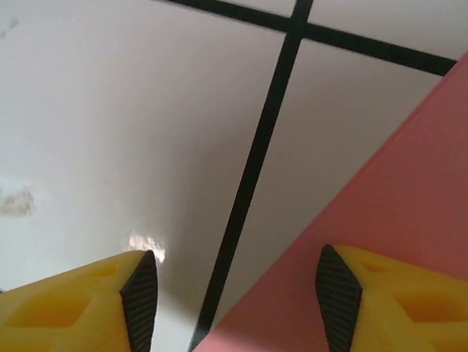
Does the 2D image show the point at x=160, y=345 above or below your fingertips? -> below
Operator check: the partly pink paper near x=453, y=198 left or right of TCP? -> right
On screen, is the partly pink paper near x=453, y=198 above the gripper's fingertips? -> yes
